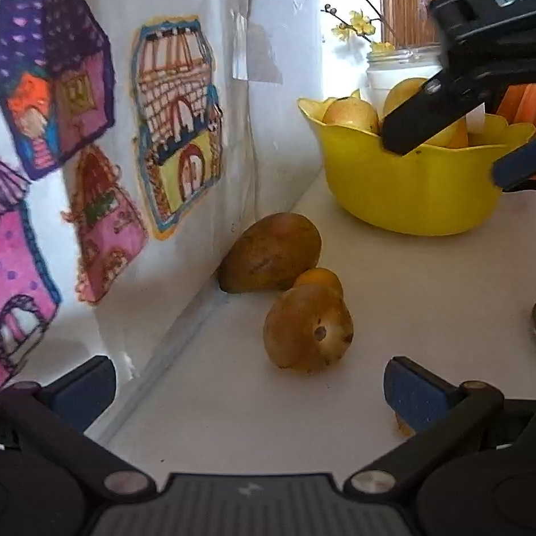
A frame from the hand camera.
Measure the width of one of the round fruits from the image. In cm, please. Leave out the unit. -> 4.8
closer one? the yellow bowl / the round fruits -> round fruits
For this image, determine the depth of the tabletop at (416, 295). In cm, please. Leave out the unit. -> 27.9
